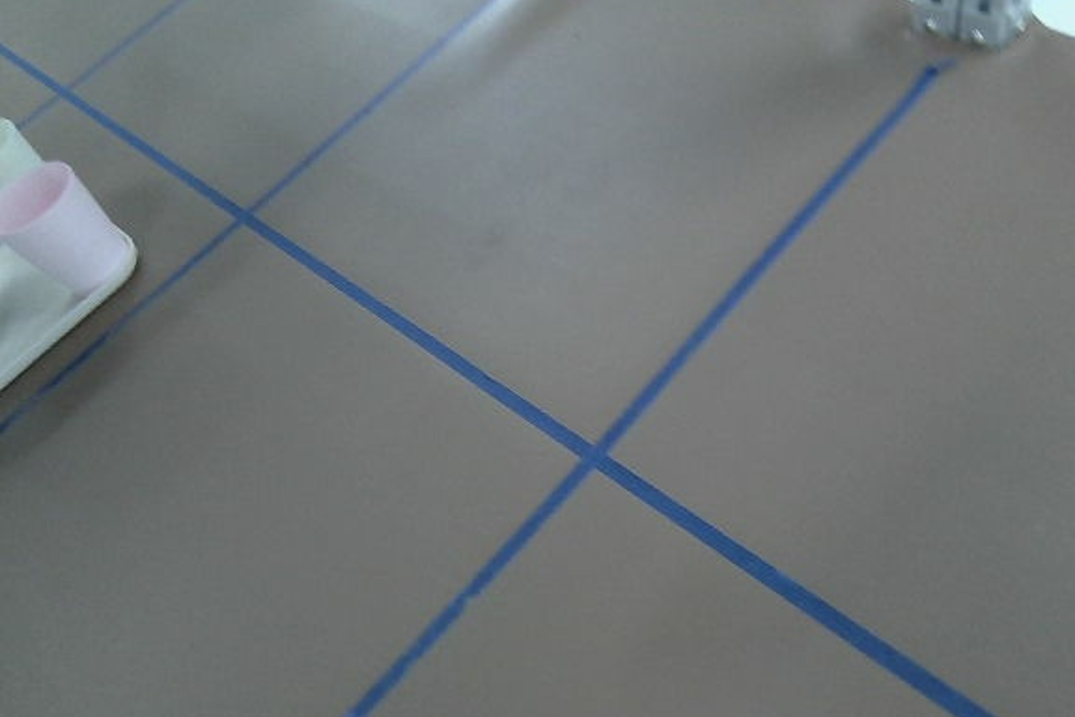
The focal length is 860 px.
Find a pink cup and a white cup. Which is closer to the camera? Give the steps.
Pink cup: at (47, 215), depth ≈ 62.8 cm
White cup: at (0, 154), depth ≈ 69.8 cm
Compare the depths: 62.8 < 69.8
Closer: pink cup
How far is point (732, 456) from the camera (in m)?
0.454
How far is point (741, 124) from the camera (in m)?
0.589
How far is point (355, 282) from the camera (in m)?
0.617
